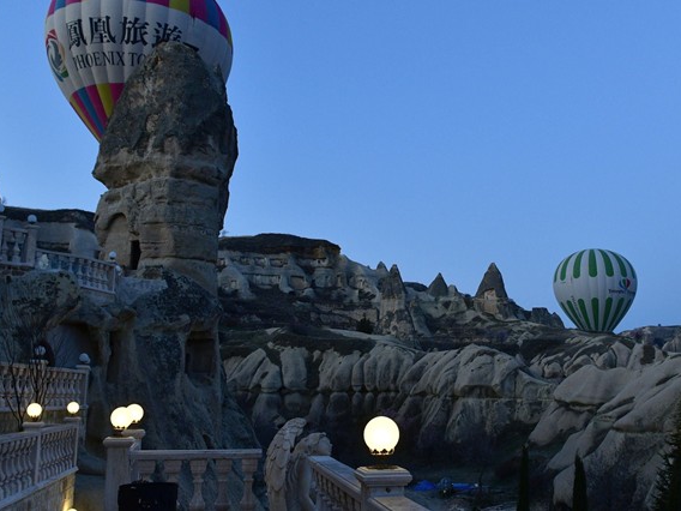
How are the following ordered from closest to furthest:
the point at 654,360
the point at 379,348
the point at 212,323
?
the point at 212,323
the point at 654,360
the point at 379,348

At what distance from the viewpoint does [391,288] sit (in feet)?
260

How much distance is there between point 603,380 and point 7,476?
1114 inches

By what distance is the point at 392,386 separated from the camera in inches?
2009

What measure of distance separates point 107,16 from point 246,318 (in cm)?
4379

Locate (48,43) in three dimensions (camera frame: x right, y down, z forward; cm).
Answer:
(-1245, -906, 3339)

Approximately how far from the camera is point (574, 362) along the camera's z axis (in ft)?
168

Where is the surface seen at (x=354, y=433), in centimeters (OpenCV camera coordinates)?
(92, 1164, 4967)

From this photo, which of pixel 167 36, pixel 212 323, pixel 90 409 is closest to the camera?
pixel 90 409

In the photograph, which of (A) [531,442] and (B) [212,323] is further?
(A) [531,442]

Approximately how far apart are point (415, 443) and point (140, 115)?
26286 millimetres

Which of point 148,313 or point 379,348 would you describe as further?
point 379,348

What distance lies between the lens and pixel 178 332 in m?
23.1

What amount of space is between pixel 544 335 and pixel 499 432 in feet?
90.4

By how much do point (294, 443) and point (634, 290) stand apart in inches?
2717

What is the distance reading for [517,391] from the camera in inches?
1667

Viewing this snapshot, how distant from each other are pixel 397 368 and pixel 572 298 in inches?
1096

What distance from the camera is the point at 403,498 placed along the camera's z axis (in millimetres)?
5898

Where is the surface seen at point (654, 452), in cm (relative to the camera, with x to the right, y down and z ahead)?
(990, 623, 2340)

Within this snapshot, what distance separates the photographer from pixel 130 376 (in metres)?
21.0

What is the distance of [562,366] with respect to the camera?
53.0 meters

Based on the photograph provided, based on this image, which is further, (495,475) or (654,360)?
(654,360)

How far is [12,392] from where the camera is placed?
13.2 meters
